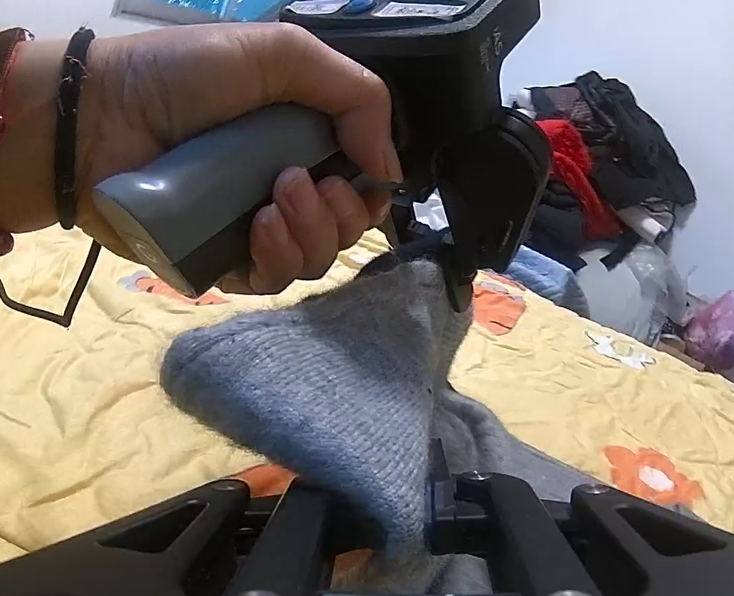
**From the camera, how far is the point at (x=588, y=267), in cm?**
185.6 centimetres

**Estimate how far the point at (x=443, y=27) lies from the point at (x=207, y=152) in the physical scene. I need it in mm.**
93 millimetres

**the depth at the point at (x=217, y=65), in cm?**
15.0 centimetres

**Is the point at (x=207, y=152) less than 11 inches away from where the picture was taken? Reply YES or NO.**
YES

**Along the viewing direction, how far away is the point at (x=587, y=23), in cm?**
221.8 centimetres

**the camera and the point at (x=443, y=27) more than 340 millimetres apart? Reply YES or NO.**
NO

